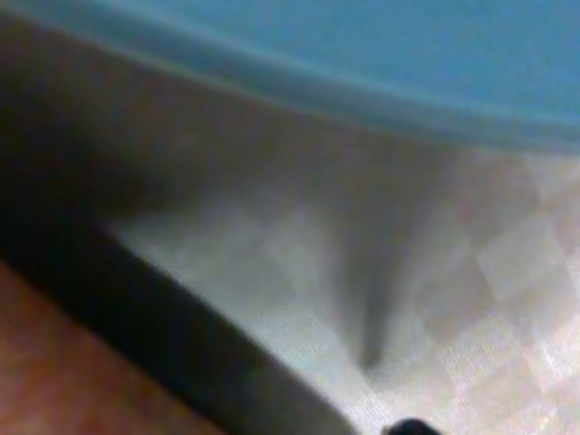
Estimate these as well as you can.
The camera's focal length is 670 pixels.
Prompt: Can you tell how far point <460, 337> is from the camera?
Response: 11.1 centimetres.

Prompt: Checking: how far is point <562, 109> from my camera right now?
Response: 9.9 centimetres.

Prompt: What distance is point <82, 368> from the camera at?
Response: 7.5 centimetres.

